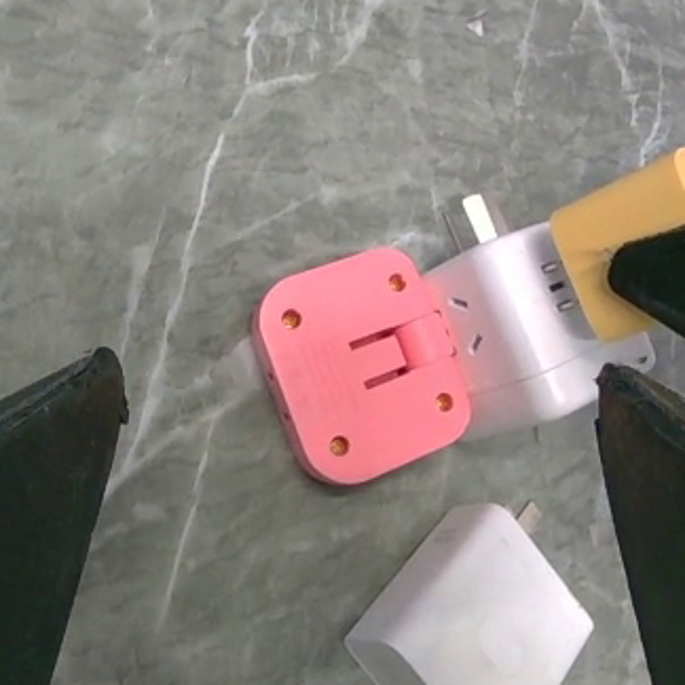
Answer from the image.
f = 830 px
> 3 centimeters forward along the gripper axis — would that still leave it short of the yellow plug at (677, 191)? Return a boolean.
True
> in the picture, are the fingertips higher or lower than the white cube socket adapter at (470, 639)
Higher
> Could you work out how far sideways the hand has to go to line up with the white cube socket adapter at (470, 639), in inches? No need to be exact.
1 inch to the right
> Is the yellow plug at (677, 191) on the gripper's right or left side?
Right
